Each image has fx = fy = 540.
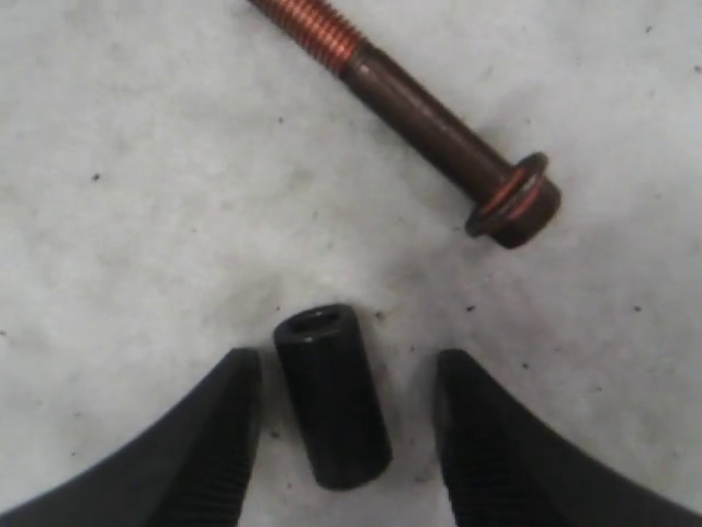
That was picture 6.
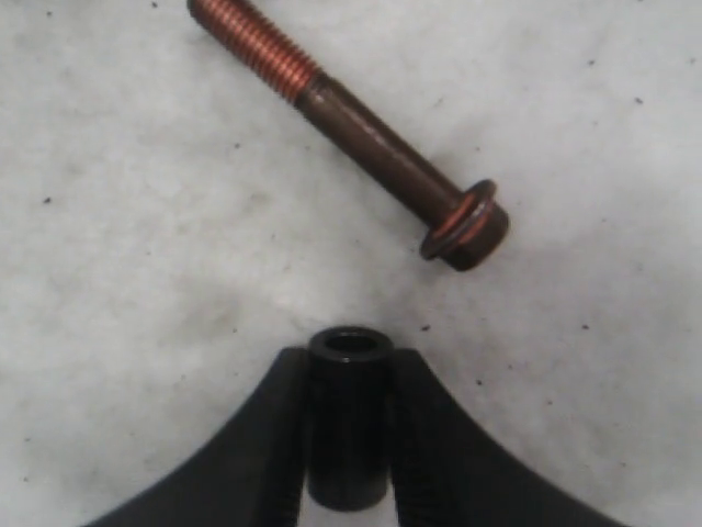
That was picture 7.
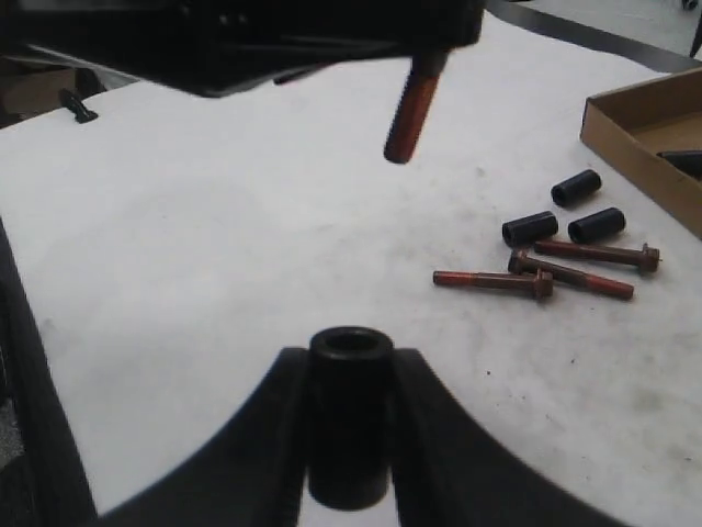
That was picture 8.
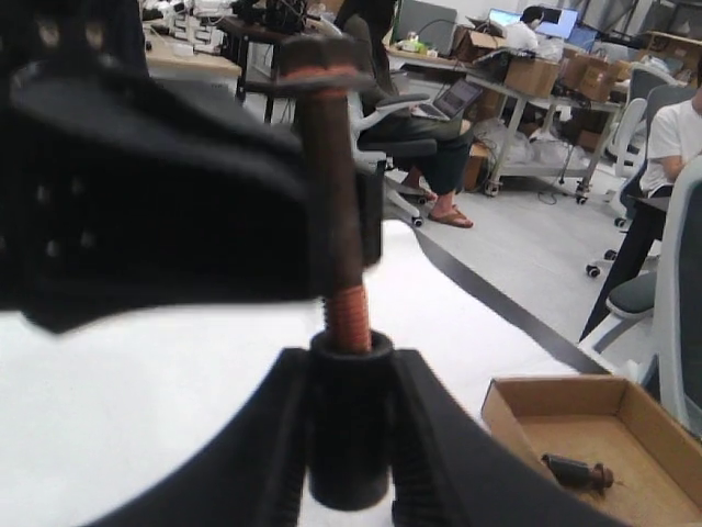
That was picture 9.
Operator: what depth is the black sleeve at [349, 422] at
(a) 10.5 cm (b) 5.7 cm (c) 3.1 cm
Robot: a
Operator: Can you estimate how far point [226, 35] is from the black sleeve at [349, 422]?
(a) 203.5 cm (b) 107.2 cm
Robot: a
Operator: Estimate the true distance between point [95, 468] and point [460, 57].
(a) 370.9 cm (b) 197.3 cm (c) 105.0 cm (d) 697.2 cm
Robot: a
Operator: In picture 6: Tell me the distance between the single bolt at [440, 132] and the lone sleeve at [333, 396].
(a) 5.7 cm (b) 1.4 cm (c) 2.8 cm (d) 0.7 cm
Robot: a
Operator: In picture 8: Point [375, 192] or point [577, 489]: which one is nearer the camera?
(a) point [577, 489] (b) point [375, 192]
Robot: a
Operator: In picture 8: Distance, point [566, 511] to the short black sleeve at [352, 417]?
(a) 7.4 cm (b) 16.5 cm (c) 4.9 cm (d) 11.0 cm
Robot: c
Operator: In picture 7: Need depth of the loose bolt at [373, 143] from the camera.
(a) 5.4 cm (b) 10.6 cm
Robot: b
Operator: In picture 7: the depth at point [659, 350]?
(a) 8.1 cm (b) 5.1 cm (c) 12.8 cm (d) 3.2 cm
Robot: c
